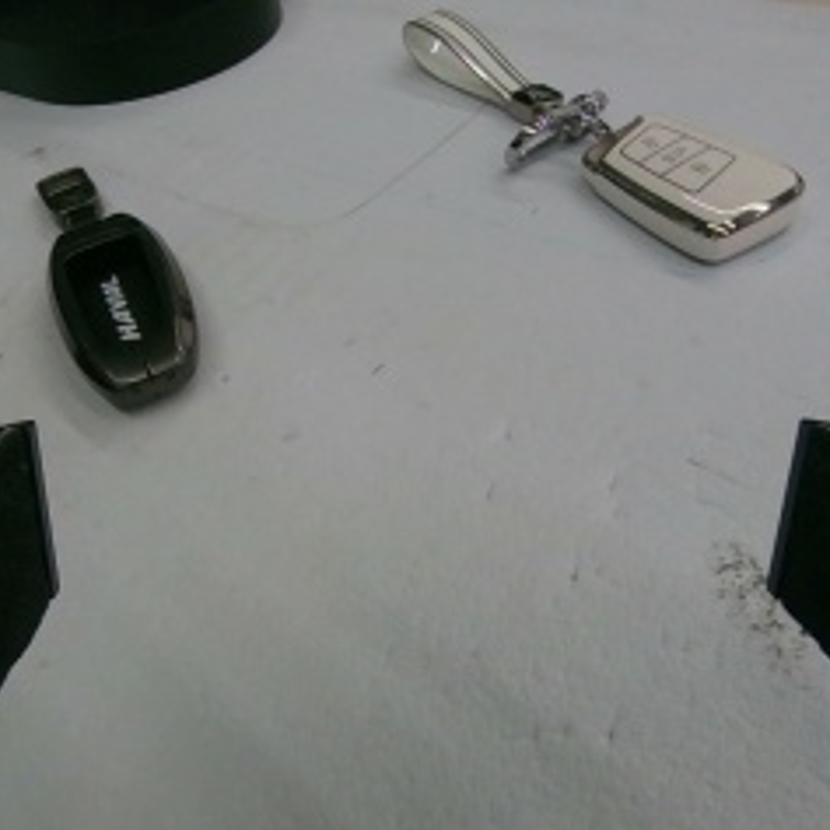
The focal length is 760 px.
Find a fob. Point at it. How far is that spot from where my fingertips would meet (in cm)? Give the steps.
Where the fingertips would meet: pixel (388, 477), depth ≈ 11.2 cm
Fob: pixel (120, 292), depth ≈ 23.2 cm
Forward = object depth - fingertip depth = 23.2 - 11.2 = 12.0 cm
Right of the fingertips ≈ -7.2 cm
Down from the fingertips ≈ -4.8 cm
Total distance = sqrt(forward^2 + right^2 + down^2) = sqrt(12.0^2 + (-7.2)^2 + (-4.8)^2) = 14.8 cm
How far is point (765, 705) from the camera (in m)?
0.137
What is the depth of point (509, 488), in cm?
17.9
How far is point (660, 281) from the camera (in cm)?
22.2
